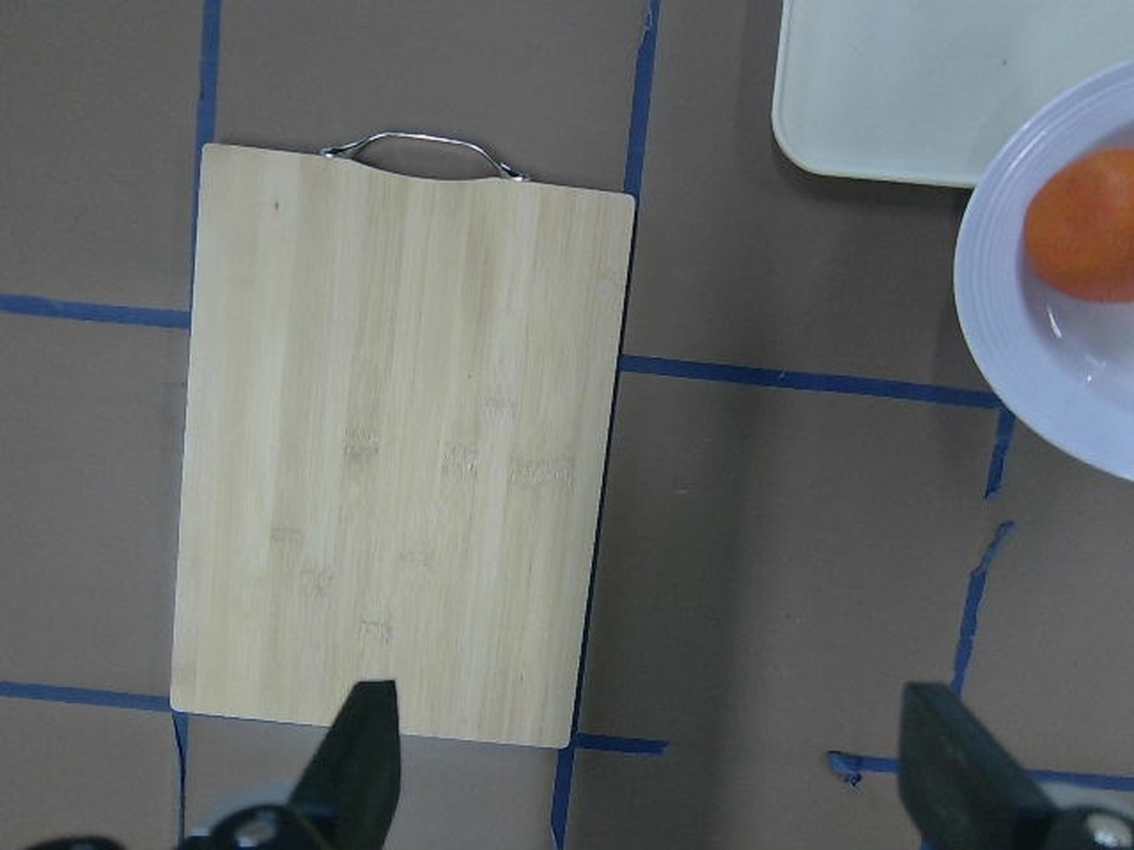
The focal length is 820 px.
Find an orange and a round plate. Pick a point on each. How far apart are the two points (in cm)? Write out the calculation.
Orange: at (1081, 216), depth: about 37.9 cm
Round plate: at (1053, 353), depth: about 41.6 cm
Offset across the image: about 6.0 cm
Depth offset = 41.6 - 37.9 = 3.7 cm
Total distance = sqrt(offset across the image^2 + depth offset^2) = sqrt(6.0^2 + 3.7^2) = 7.0 cm
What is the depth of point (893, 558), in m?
0.502
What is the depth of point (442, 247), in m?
0.461
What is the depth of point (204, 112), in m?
0.460
